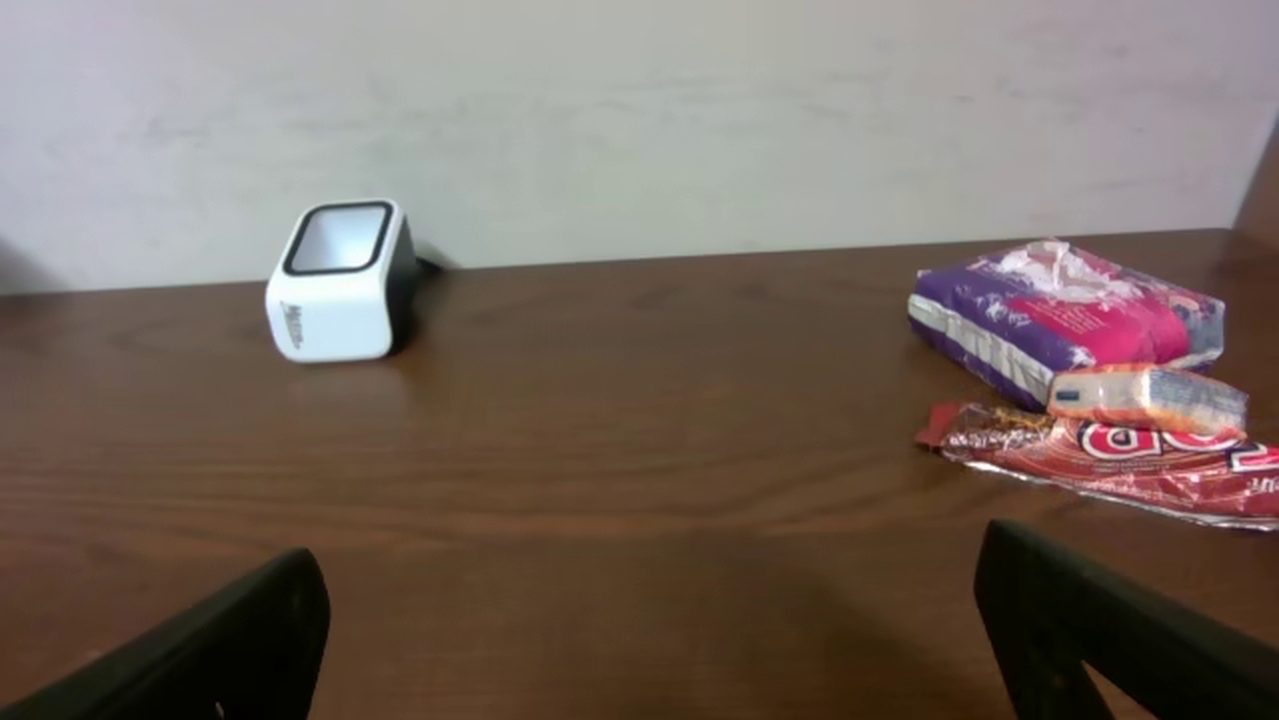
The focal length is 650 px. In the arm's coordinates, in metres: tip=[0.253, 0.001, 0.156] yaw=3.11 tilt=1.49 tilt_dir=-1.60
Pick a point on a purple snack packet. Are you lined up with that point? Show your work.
Purple snack packet: pixel (1042, 311)
Where the gripper would land if lowered vertically: below the image
Gap right in the image ≈ 0.233 m
Gap up in the image ≈ 0.281 m
Image right, in the arm's axes = (cos(yaw), sin(yaw)) = (cos(3.11), sin(3.11)) = (-1.000, 0.032)
Image up, in the arm's axes = (-sin(yaw), cos(yaw)) = (-0.032, -1.000)
Move = gap right × image right + gap up × image up = 0.233 × (-1.000, 0.032) + 0.281 × (-0.032, -1.000) = (-0.242, -0.274) m
Target = tip + move = (0.253, 0.001) + (-0.242, -0.274) = (0.011, -0.273) m
Distance to move = √((-0.242)² + (-0.274)²) = 0.366 m
Lined up (within 0.02 m)? 0.366 ≥ 0.02, so no
